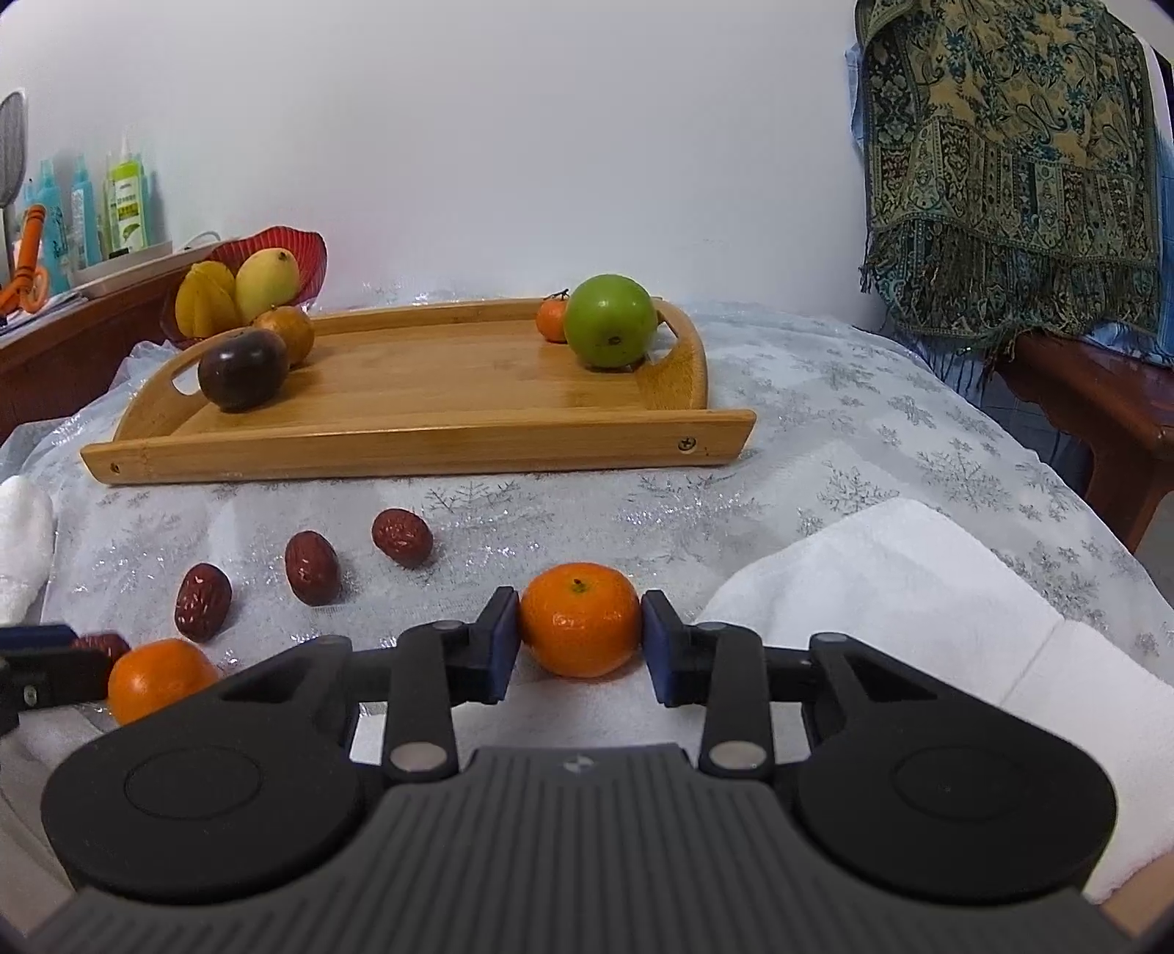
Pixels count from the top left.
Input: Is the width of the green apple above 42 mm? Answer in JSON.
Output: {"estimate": true}
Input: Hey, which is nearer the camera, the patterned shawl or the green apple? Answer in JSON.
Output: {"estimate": "green apple"}
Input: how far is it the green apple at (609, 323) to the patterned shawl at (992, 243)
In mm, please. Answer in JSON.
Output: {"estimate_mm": 570}
